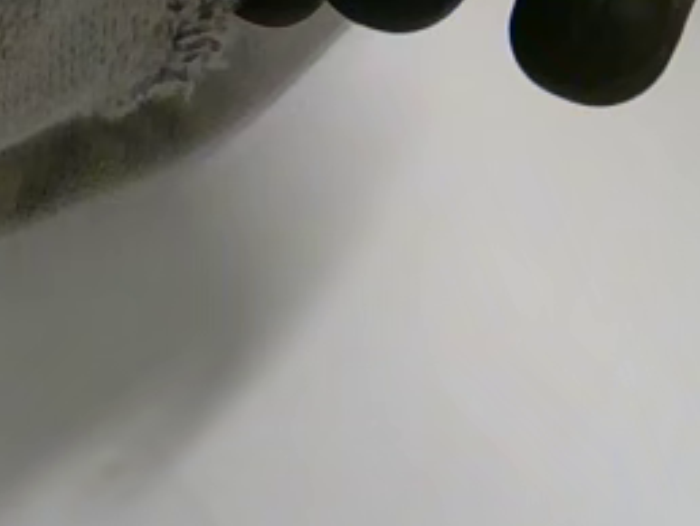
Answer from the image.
Checking the white table at (348, 497) against point (538, 364), the one with less depth is the white table at (348, 497).
Checking point (52, 462) against point (356, 361), the one with less depth is point (52, 462).
Checking point (294, 489) against point (576, 223), the one with less depth is point (294, 489).
